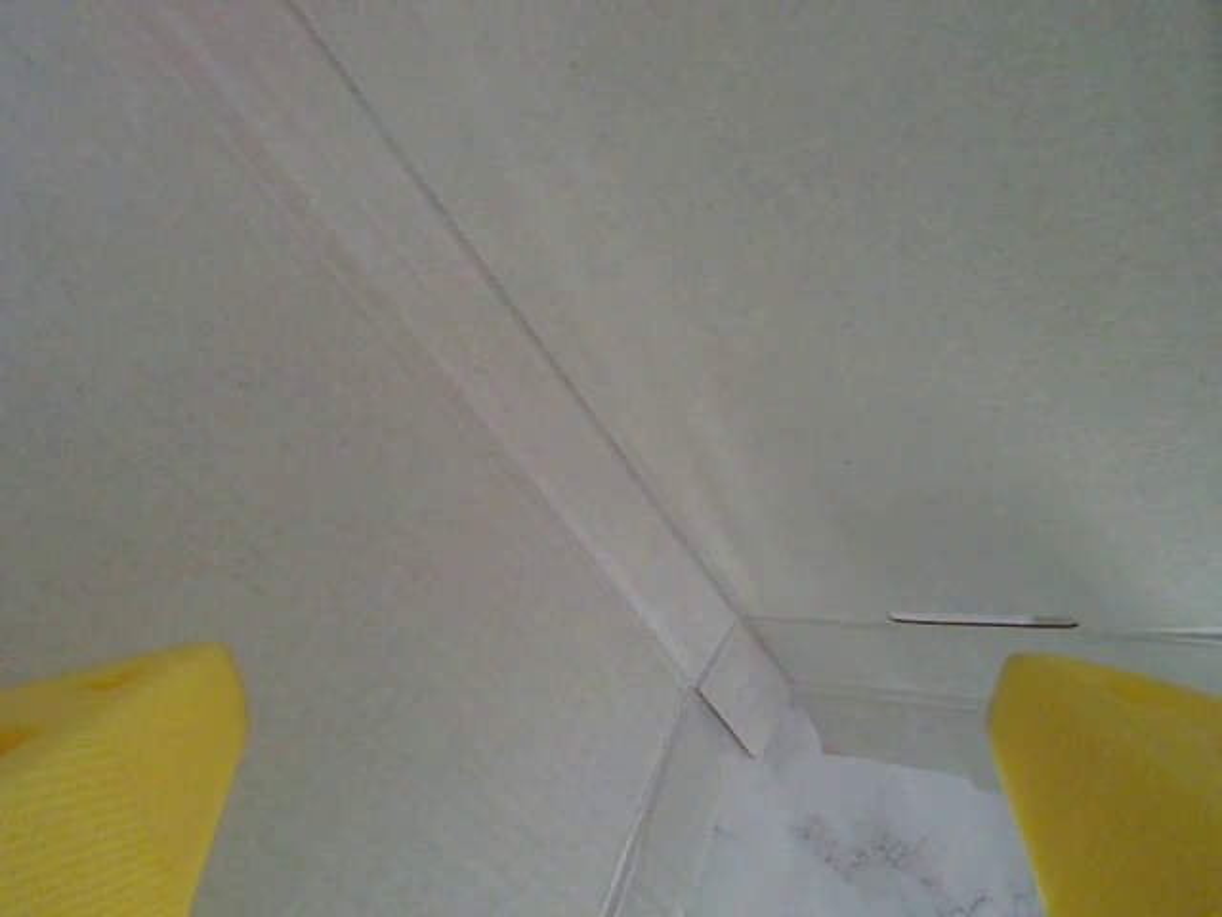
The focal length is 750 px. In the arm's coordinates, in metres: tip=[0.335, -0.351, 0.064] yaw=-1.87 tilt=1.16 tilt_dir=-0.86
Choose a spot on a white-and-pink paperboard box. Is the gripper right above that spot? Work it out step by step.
White-and-pink paperboard box: at (573, 383)
Spot straight below the gripper: (376, 700)
Gap right in the image ≈ 0.043 m
Gap up in the image ≈ 0.076 m
Image right, in the arm's axes = (cos(yaw), sin(yaw)) = (cos(-1.87), sin(-1.87)) = (-0.295, -0.956)
Image up, in the arm's axes = (-sin(yaw), cos(yaw)) = (0.956, -0.295)
Move = gap right · image right + gap up · image up = 0.043 · (-0.295, -0.956) + 0.076 · (0.956, -0.295) = (0.060, -0.064) m
Target = tip + move = (0.335, -0.351) + (0.060, -0.064) = (0.395, -0.415) m
Length of the move = √(0.060² + (-0.064)²) = 0.088 m
Lined up (within 0.02 m)? 0.088 ≥ 0.02, so no
